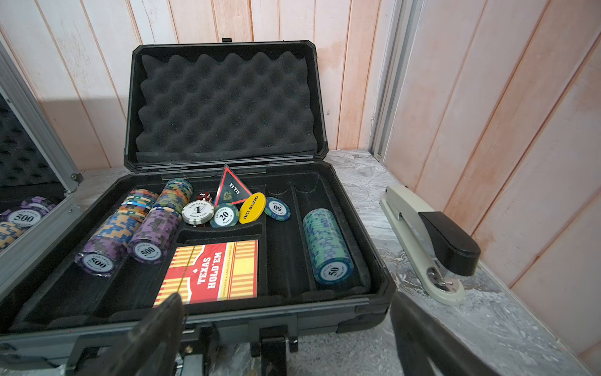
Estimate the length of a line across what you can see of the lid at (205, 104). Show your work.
True size ≈ 33.0 cm
Endpoints: (128, 108), (321, 100)
Apparent size = √((321 − 128)² + (108 − 100)²) = 193 px
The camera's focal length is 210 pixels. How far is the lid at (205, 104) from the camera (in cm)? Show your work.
Distance from the camera = focal length × true size / apparent size = 210 × 33.0 / 193 = 35.9 cm
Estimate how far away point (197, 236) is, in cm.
26.8
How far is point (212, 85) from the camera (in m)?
0.390
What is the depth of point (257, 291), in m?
0.201
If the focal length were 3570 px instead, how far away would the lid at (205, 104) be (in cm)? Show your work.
Distance from the camera = focal length × true size / apparent size = 3570 × 33.0 / 193 = 610.4 cm
